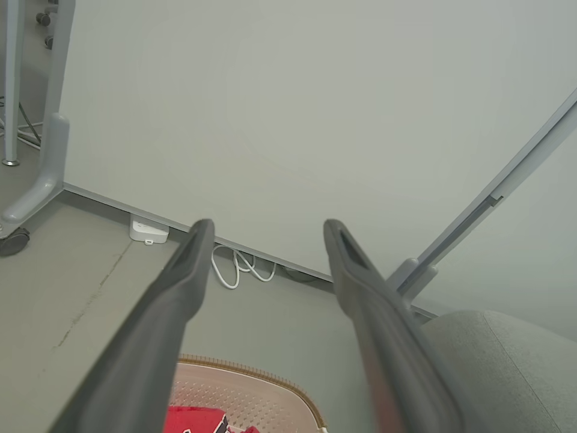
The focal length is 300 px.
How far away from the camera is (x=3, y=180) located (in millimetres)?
681

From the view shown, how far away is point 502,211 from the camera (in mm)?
784

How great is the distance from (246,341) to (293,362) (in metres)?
0.120

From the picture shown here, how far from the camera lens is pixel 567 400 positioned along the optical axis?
43.4cm

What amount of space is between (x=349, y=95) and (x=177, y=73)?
1.128 ft

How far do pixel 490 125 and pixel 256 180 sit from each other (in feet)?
1.761

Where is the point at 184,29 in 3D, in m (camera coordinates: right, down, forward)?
(-0.188, -0.339, 0.511)

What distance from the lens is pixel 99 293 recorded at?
1.937 ft

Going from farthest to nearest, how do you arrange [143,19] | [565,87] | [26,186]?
[26,186]
[565,87]
[143,19]

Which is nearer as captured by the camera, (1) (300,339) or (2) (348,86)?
(2) (348,86)

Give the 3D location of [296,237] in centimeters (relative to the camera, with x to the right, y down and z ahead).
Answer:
(2.2, 5.5, 79.7)

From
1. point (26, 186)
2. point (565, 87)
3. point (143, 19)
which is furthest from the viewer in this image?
point (26, 186)

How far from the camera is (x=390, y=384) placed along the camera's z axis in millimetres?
58

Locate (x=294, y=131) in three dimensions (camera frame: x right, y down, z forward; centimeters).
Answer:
(1.4, -18.4, 63.0)

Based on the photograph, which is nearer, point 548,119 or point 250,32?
point 250,32

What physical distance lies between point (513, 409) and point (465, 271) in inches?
20.52

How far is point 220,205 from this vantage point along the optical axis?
72.5cm

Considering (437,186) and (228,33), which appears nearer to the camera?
(228,33)

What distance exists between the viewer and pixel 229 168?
67.1 centimetres

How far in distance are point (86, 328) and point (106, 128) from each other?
402 millimetres

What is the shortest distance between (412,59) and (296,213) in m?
0.415

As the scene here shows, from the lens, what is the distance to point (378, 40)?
54.3cm

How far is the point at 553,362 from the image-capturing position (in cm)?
50.1
